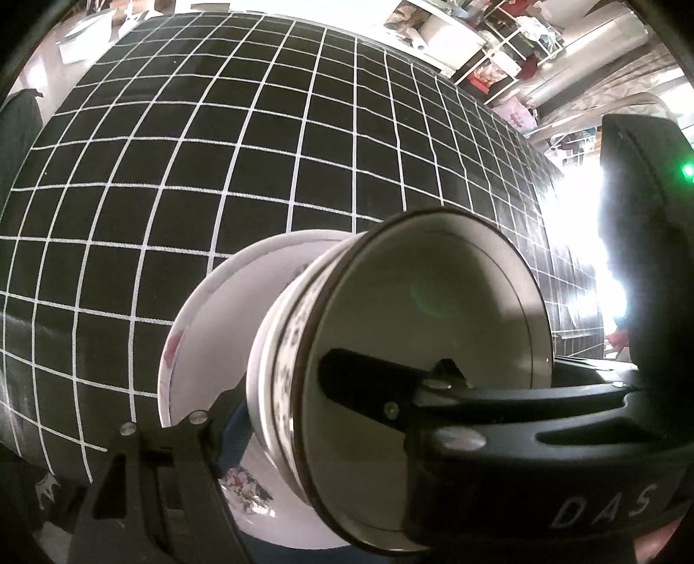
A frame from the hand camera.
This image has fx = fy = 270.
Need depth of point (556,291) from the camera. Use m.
~0.350 m
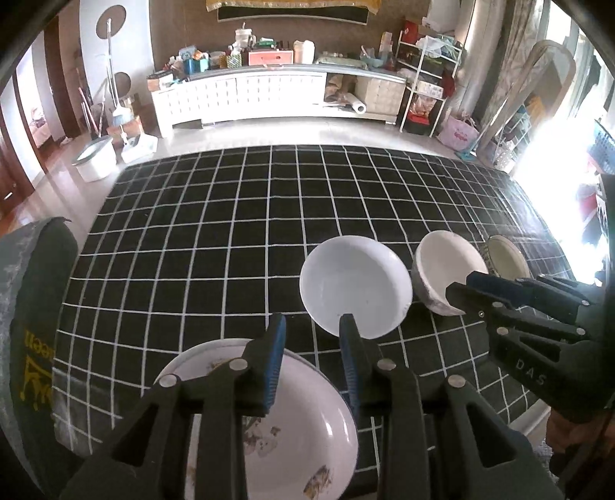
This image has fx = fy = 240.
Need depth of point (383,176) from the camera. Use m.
~0.418 m
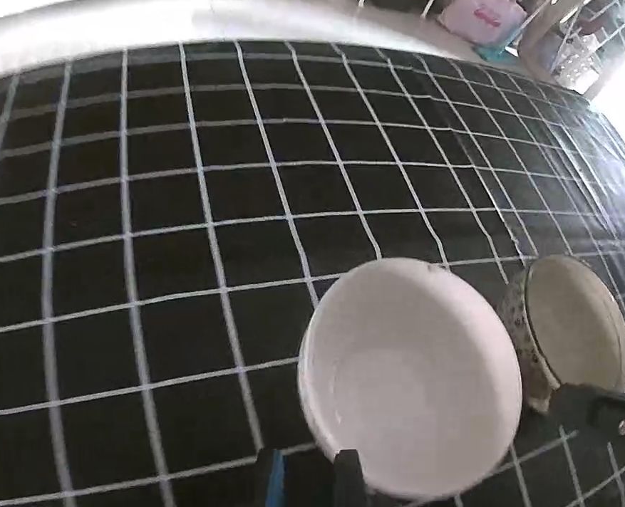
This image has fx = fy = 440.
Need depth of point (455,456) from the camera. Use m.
~0.182 m
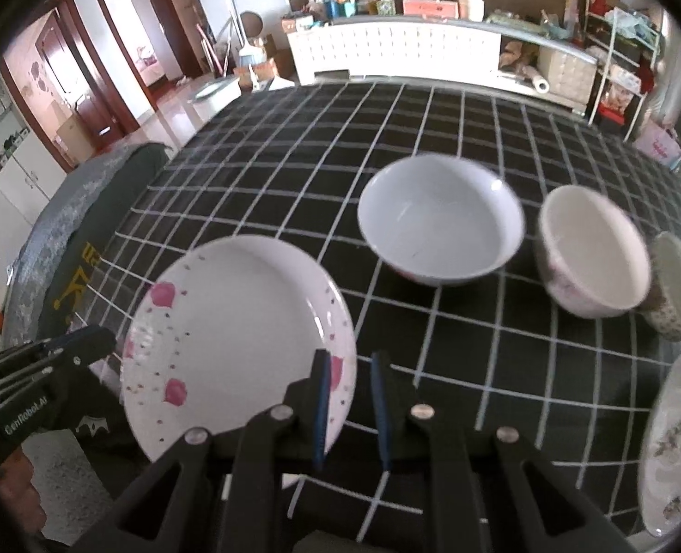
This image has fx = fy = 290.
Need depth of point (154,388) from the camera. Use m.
~0.174 m
